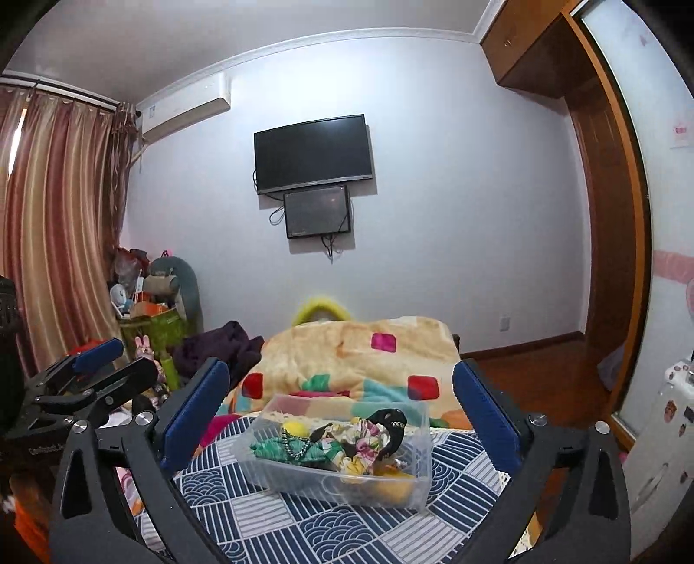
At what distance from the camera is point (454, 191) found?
1.485 metres

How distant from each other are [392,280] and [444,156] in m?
0.864

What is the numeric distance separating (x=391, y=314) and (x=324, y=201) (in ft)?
2.646

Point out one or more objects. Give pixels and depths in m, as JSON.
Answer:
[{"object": "bin", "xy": [343, 451], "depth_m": 0.286}, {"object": "smaller screen", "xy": [318, 216], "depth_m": 1.524}, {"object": "dark television", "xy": [315, 154], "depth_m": 1.456}]

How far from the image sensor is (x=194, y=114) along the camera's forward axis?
1.460 metres

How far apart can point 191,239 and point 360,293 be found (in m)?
1.247

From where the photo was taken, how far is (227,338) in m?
0.911

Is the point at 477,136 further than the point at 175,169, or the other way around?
the point at 175,169

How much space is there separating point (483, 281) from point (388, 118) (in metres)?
1.218

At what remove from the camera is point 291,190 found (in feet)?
5.004

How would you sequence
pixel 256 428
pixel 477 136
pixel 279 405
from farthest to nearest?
1. pixel 477 136
2. pixel 279 405
3. pixel 256 428

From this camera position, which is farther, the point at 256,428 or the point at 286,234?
the point at 286,234

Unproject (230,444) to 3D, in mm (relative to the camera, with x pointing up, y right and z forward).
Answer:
(-267, -186, 378)

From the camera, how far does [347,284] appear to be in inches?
65.49

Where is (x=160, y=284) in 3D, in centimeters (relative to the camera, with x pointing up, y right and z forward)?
(3.1, -124.8, 157.4)

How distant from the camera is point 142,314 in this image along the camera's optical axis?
1317 millimetres

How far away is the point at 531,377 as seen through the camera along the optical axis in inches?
52.41

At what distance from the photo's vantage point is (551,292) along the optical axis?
5.036 ft
